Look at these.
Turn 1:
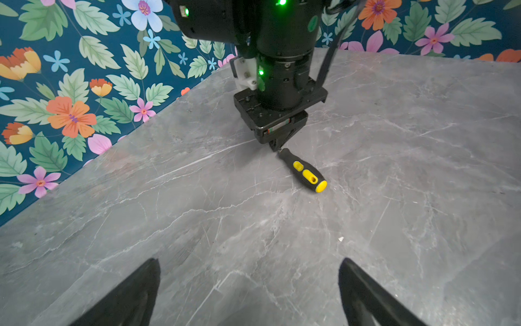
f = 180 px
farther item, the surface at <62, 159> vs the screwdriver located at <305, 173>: The surface at <62, 159>.
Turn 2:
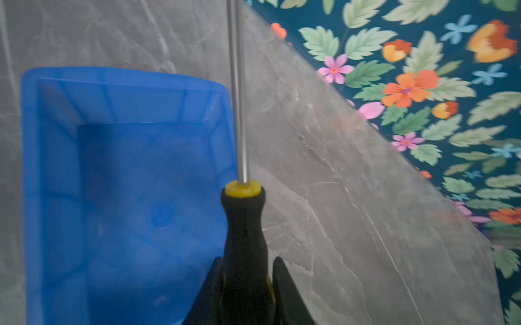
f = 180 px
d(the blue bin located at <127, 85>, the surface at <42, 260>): 11.6 cm.
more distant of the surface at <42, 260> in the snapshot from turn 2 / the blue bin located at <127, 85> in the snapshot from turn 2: The blue bin located at <127, 85> in the snapshot from turn 2.
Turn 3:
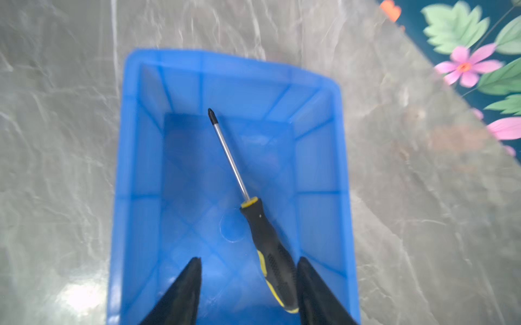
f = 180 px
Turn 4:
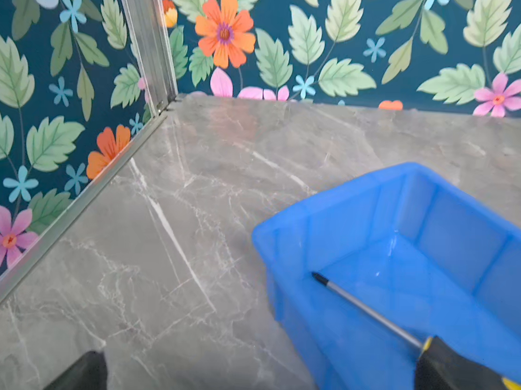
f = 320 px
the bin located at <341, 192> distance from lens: 20.1 cm.
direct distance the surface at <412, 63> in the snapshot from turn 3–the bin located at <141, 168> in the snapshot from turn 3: 34.7 cm.
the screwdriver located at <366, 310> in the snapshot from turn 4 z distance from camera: 20.0 cm.
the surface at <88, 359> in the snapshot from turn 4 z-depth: 8.7 cm.
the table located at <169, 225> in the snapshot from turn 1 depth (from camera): 26.4 cm.
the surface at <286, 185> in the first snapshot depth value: 26.7 cm.
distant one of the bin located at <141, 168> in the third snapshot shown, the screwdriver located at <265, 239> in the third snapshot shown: The screwdriver.
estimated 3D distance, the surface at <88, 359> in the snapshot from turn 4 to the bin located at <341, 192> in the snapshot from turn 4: 15.7 cm.
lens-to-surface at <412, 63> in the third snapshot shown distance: 25.1 cm.
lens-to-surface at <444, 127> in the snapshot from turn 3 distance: 24.8 cm.
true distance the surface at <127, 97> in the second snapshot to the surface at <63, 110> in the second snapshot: 4.5 cm.
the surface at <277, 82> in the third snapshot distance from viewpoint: 12.4 cm.
